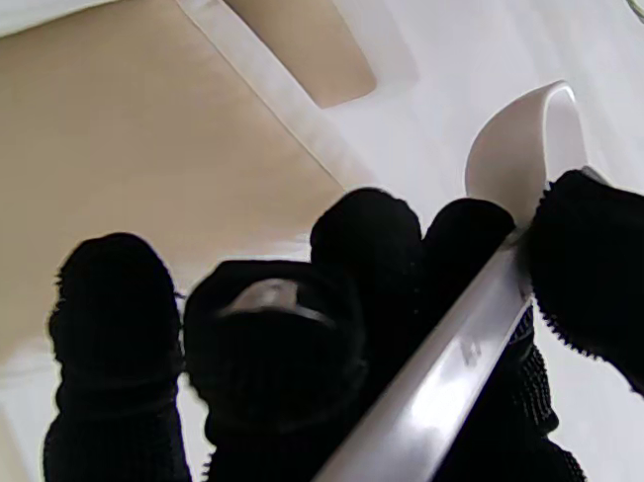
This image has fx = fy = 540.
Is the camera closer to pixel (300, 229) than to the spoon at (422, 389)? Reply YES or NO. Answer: NO
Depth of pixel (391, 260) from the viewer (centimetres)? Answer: 9.0 cm
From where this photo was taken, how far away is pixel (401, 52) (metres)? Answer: 0.478 m
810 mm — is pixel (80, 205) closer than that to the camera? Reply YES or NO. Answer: YES
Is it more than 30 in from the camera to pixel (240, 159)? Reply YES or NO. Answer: NO
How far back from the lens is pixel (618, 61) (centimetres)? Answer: 59.9 cm
